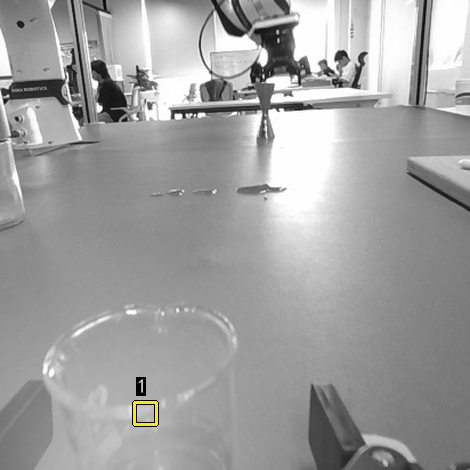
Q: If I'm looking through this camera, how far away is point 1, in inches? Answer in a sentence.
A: The depth is 5.4 inches.
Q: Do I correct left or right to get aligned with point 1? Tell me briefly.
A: Going by the photo, left.
